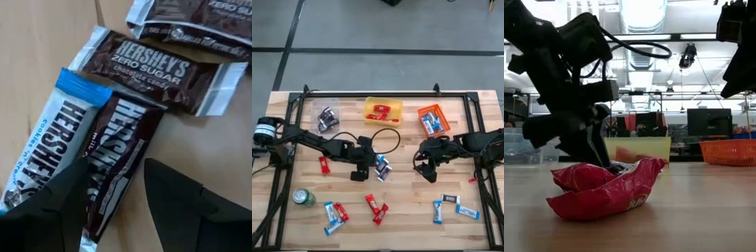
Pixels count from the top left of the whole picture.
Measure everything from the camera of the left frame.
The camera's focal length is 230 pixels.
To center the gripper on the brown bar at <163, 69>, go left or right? right
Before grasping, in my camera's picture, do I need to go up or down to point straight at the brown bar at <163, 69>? up
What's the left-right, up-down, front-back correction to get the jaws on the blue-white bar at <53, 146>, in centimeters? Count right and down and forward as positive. -3.1, -1.0, 0.4
